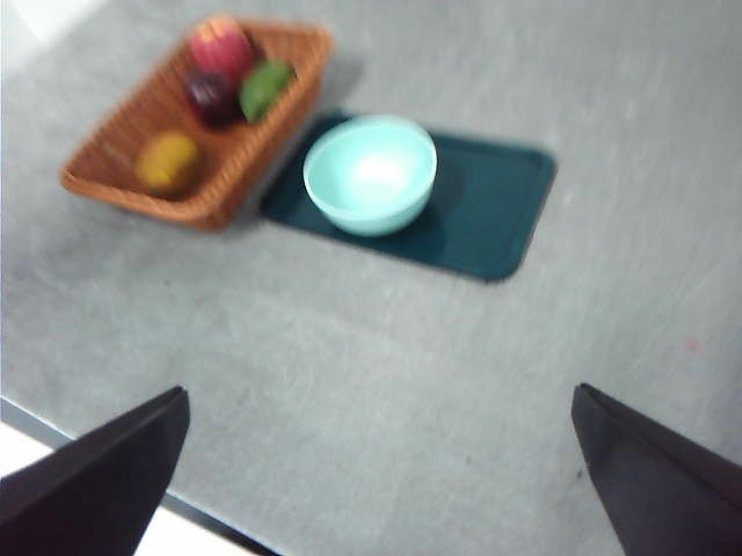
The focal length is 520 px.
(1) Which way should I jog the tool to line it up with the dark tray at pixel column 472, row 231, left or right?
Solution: right
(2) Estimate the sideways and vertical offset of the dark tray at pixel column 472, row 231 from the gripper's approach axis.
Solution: right 8.4 centimetres, then down 6.1 centimetres
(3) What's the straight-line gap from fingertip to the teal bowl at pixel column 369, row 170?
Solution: 41.2 centimetres
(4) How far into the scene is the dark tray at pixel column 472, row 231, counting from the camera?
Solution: 47.6 centimetres
